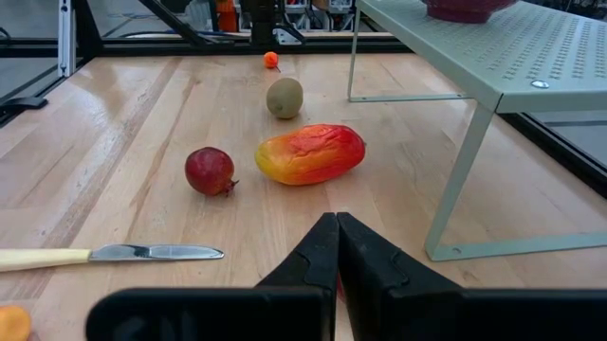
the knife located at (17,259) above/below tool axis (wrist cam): 97 mm down
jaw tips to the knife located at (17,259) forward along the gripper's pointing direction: 108 mm
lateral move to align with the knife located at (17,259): 244 mm left
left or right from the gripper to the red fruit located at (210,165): Left
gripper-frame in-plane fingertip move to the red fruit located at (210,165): 105 mm left; 45 mm down
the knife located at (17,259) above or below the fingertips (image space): Below
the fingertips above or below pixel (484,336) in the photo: Above
